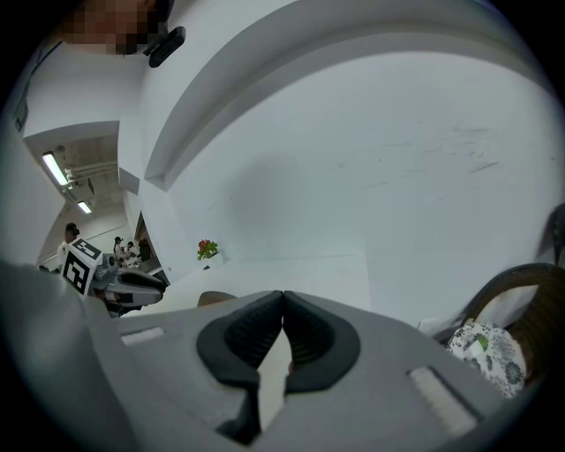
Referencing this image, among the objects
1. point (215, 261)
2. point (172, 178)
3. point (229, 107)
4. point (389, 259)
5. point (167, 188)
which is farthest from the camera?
point (167, 188)

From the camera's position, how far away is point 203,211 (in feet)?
2.19

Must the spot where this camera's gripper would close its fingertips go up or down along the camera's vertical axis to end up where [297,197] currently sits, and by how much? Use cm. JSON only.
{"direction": "up", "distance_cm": 14.0}

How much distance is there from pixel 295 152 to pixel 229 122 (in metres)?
0.33

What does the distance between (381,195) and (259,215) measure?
1.325 ft

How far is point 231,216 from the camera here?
57.3cm

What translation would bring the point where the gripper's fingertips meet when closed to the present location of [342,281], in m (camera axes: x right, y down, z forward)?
(0.146, 0.083, 0.187)

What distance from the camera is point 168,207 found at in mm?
871

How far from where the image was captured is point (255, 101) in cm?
37.0

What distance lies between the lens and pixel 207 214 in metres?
0.66

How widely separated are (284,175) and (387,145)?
0.31 m

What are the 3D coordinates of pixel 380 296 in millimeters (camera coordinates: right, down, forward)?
(335, 250, 374)

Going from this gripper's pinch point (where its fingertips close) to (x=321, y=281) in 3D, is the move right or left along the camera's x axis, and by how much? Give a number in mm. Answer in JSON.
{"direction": "right", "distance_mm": 103}

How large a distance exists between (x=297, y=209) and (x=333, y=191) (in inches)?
4.88

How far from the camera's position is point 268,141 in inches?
15.68

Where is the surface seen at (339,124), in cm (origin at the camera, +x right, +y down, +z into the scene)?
(14.9, -27.4, 29.6)

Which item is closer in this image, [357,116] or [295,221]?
[357,116]

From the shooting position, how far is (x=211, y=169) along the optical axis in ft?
1.81

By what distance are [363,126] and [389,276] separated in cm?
45.0

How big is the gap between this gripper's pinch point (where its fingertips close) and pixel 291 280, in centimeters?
27.8

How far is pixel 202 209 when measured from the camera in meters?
0.67

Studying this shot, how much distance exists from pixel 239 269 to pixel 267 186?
351 millimetres

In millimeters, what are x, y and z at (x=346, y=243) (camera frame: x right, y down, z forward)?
(190, 56, 383)

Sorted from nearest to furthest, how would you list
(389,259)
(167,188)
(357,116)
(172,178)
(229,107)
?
(357,116), (389,259), (229,107), (172,178), (167,188)

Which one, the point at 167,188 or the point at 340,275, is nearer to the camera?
the point at 340,275

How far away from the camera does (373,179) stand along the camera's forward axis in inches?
11.90

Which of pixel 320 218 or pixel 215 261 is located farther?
pixel 215 261
